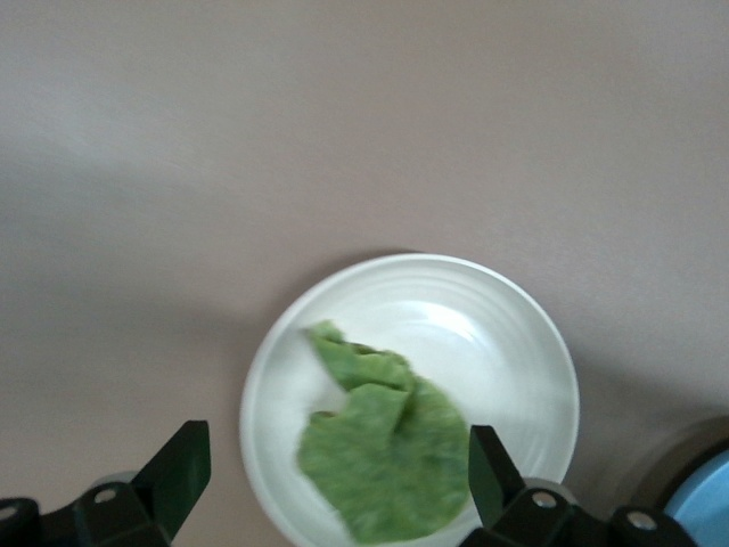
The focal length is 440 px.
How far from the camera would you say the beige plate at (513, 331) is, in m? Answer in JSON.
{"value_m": 0.263}

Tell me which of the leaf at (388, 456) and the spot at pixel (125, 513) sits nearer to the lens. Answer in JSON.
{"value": "spot at pixel (125, 513)"}

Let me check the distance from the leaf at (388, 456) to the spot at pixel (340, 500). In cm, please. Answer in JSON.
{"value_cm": 4.1}

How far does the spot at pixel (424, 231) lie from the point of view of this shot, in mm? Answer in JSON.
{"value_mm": 267}

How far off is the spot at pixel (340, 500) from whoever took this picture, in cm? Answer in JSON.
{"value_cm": 26.7}

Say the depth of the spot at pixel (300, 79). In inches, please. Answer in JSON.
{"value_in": 9.9}

